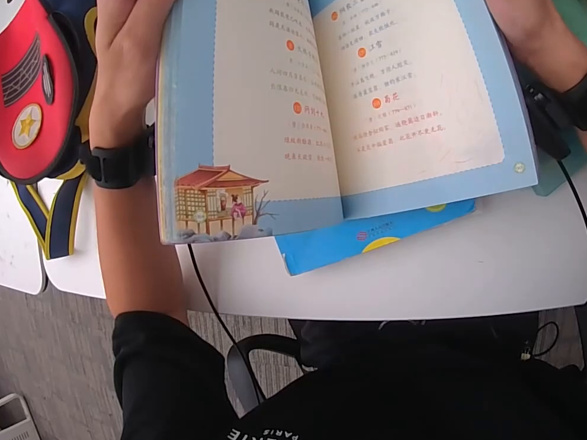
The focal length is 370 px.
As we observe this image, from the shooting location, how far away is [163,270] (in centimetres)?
33.0

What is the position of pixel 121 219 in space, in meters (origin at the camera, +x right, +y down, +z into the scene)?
(-0.141, 0.001, 0.277)

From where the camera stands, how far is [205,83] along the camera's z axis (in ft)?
0.616

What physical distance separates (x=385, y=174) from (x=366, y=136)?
0.032 metres

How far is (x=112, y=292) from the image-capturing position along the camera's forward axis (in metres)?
0.320

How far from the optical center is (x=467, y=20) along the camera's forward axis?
18.9 cm

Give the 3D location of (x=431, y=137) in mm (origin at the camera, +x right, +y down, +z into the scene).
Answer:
(95, -56, 232)

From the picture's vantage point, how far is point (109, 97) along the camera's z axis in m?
0.200

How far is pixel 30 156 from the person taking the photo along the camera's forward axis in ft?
1.220

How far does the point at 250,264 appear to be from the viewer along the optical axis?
0.378 meters

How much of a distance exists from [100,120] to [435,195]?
0.242 meters

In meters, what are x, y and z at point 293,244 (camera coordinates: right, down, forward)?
(0.000, 0.022, 0.331)

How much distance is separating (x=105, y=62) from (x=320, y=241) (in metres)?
0.226

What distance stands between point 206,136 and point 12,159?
1.242 feet

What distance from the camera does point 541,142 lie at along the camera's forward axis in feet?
0.737

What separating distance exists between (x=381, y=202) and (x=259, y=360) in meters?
1.137

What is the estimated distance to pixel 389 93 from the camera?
0.795 ft

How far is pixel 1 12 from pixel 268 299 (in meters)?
0.903
